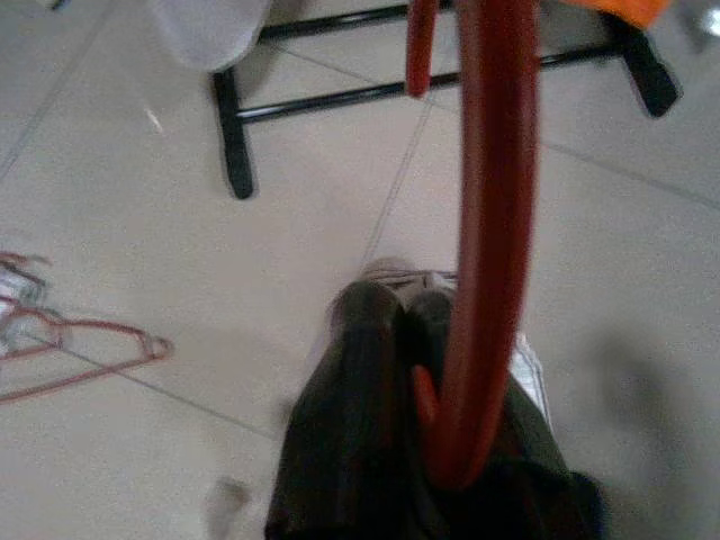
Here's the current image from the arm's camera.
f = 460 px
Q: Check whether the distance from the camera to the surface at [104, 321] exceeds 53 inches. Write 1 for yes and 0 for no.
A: 0
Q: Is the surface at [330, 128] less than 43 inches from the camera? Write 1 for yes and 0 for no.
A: 1
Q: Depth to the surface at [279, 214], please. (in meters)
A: approx. 0.653 meters
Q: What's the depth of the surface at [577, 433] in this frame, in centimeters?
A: approx. 59.2 centimeters
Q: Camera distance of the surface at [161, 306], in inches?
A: approx. 25.0 inches
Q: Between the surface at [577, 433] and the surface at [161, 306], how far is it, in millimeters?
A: approx. 582 millimeters
